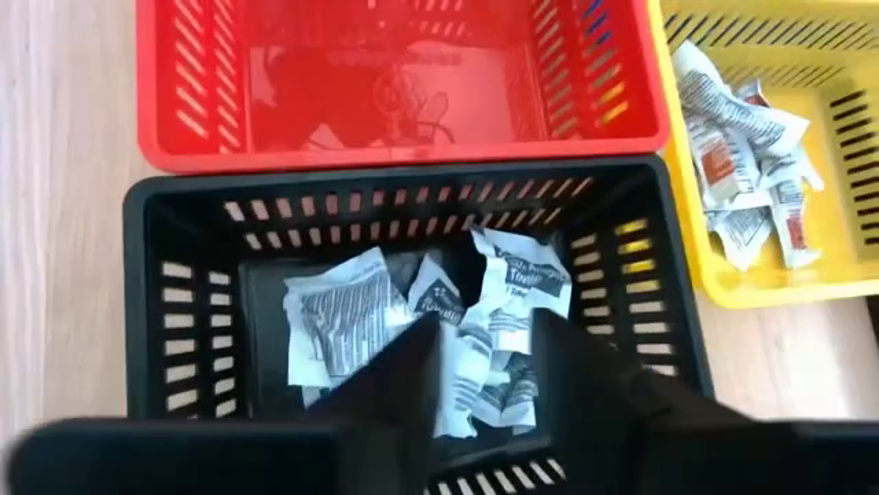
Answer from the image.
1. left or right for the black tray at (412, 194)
To grasp the black tray at (412, 194), the jaws have to slide left.
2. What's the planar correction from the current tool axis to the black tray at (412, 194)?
In gripper coordinates, pointing the fingers straight at the black tray at (412, 194) calls for a shift of 1.9 centimeters left and 2.5 centimeters up.
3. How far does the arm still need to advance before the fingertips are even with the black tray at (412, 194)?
The axial distance from the jaws to the black tray at (412, 194) is 3.5 centimeters.
